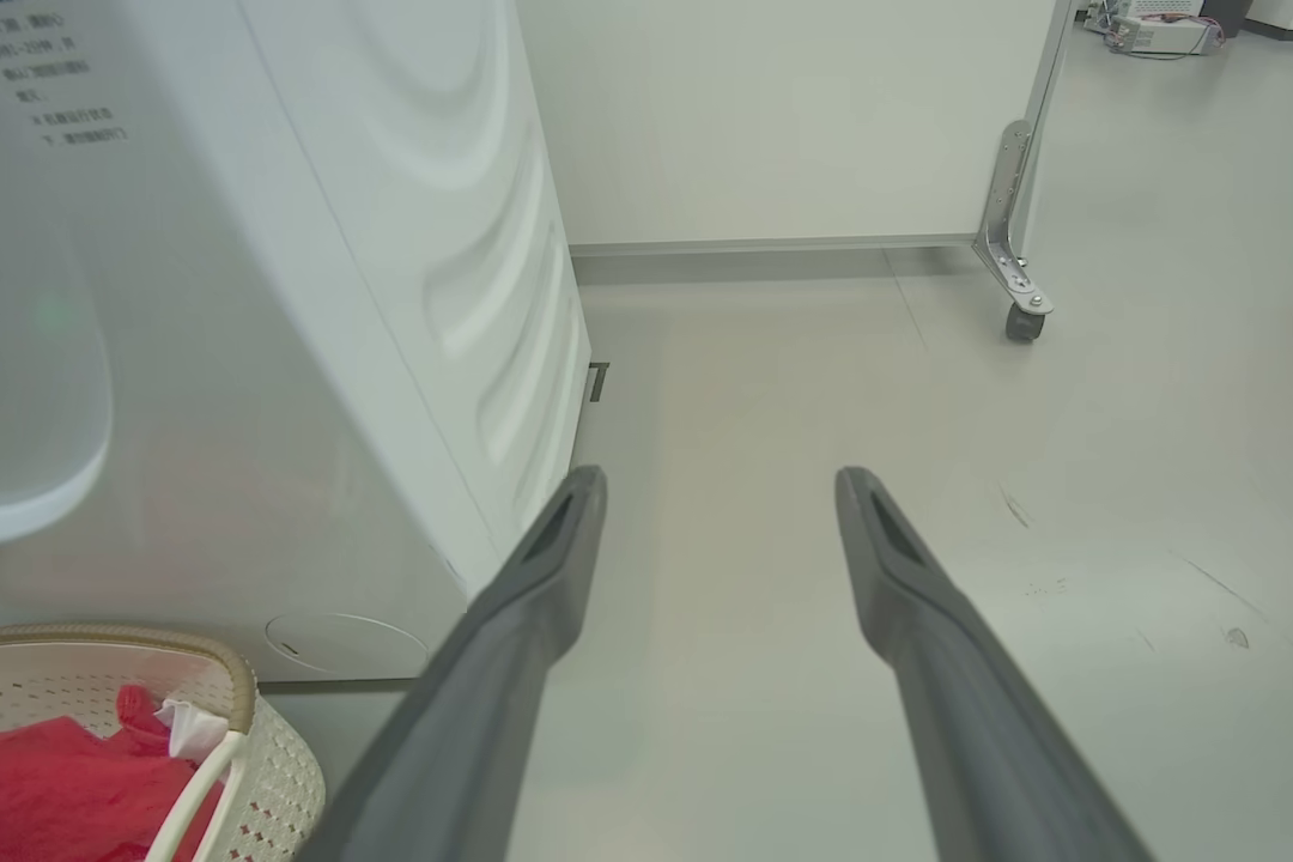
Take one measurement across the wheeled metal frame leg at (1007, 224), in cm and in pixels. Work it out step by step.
True size ~ 26.6 cm
Endpoints: (999, 152), (1020, 340)
Size in the image = sqrt((1020 - 999)**2 + (340 - 152)**2) = 189 px
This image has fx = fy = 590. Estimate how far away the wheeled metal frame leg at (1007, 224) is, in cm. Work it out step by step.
Depth = focal length * true size / size in the image = 590 * 26.6 / 189 = 83.0 cm
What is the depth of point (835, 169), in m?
0.82
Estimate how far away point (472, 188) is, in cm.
42.5
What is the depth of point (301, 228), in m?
0.24
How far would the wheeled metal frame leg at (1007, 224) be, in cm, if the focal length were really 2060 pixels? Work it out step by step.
Depth = focal length * true size / size in the image = 2060 * 26.6 / 189 = 289.9 cm
